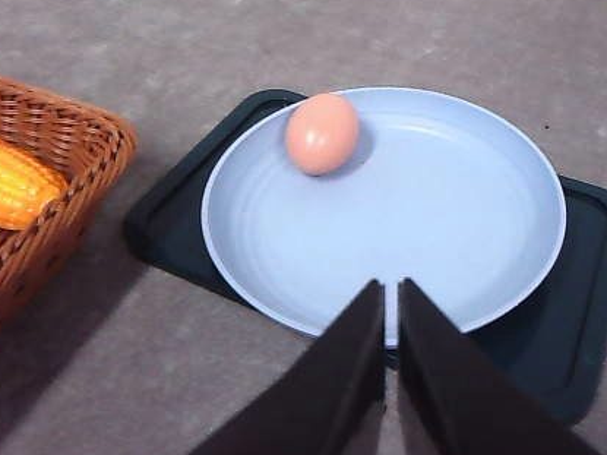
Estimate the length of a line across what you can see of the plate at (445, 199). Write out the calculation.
Physical size ≈ 19.3 cm
Edges: (206, 188), (560, 242)
Apparent size = sqrt((560 - 206)^2 + (242 - 188)^2) = 358 px
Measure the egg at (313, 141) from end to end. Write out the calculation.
Physical size ≈ 5.0 cm
Edges: (293, 162), (350, 105)
Apparent size = sqrt((350 - 293)^2 + (162 - 105)^2) = 81 px
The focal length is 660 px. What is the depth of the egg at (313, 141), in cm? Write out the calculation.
Depth = focal length * physical size / apparent size = 660 * 5.0 / 81 = 40.7 cm
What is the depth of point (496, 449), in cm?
7.0
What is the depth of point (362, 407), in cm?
8.4
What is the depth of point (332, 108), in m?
0.402
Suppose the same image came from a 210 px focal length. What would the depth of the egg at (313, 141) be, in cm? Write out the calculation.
Depth = focal length * physical size / apparent size = 210 * 5.0 / 81 = 13.0 cm
